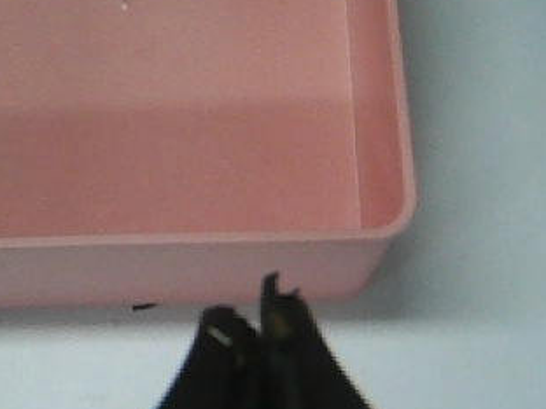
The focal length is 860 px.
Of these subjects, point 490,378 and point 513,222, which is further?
point 513,222

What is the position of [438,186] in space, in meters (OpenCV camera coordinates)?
(0.074, -0.008, 0.388)

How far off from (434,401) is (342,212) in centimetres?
8.5

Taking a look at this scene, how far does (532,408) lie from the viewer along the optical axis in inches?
13.87

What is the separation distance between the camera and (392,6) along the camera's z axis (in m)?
0.305

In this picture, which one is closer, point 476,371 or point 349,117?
point 476,371

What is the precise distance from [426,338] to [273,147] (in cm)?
10.5

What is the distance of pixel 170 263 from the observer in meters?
0.298

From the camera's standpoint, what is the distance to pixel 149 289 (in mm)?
335

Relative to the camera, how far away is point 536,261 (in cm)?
37.4

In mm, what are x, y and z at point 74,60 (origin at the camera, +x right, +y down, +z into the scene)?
(-97, -70, 412)

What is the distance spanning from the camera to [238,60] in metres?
0.409

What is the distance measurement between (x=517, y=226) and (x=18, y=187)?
0.726 ft

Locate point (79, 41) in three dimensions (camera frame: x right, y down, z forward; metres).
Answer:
(-0.095, -0.080, 0.416)

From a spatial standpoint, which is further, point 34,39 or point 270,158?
point 34,39

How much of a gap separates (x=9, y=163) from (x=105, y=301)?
0.285 ft

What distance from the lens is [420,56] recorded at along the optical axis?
413 mm

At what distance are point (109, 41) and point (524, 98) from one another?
0.199 metres

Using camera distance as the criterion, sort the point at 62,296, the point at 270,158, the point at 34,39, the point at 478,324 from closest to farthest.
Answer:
1. the point at 62,296
2. the point at 478,324
3. the point at 270,158
4. the point at 34,39

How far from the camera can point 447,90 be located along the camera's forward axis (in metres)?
0.405

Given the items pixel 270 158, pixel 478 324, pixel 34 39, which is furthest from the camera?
pixel 34 39

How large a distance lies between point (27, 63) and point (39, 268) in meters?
0.149

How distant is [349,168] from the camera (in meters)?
0.386
